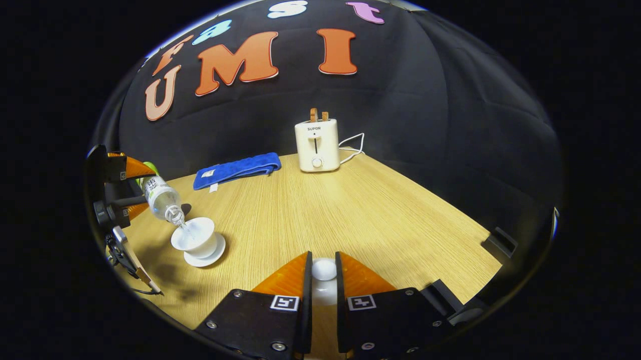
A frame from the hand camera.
Report the depth value at the folded blue cloth at column 235, row 170. (in mm) Reply in plain English.
Roughly 564 mm from the viewpoint.
Give the depth of pixel column 263, row 146 relative to the camera. (in mm) Reply in plain English.
703 mm.
Give me the direct distance from the table at column 380, row 220 to the cream toaster at column 316, row 147. (in mm) Reply in plain English.
Just about 322 mm.
How far from the camera would you say the table at column 380, row 220 is? (in mm) Reply in plain English.
The table at column 380, row 220 sits about 270 mm away.
